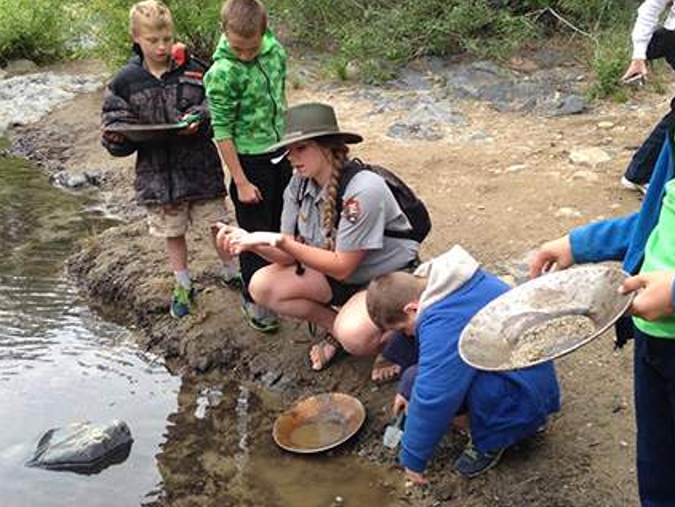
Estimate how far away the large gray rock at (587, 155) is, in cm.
568.2
